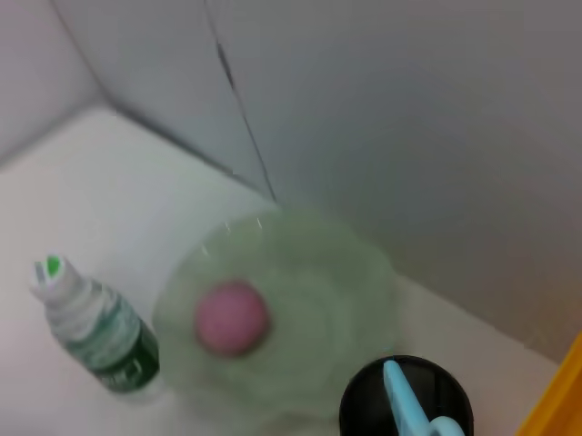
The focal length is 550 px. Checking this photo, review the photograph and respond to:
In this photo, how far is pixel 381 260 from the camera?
485 millimetres

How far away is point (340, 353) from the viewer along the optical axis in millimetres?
487

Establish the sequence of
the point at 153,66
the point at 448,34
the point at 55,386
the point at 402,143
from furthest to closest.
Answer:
the point at 153,66
the point at 55,386
the point at 402,143
the point at 448,34

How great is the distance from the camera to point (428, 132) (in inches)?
14.36

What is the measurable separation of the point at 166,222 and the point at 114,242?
0.064 meters

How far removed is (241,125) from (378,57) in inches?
9.51

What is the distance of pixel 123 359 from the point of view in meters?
0.437

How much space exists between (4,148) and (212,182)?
13.40 inches

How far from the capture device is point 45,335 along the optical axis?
0.571m

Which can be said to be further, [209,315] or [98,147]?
[98,147]

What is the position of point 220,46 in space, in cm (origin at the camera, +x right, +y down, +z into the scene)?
(-6.7, -15.2, 48.5)

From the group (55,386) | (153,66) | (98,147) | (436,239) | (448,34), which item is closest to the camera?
(448,34)

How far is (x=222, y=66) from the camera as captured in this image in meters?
0.507

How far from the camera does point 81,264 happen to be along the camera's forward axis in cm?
63.0

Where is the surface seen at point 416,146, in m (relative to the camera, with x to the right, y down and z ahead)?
(0.083, -0.051, 0.383)

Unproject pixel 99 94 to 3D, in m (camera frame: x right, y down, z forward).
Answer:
(-0.310, -0.196, 0.870)

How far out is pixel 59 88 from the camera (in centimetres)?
82.0

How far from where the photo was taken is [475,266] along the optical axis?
1.439ft

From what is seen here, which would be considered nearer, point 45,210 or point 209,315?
point 209,315

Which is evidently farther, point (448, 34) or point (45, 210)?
point (45, 210)

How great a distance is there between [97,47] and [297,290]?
0.450 metres

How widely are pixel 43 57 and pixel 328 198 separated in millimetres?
509

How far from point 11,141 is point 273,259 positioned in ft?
1.594
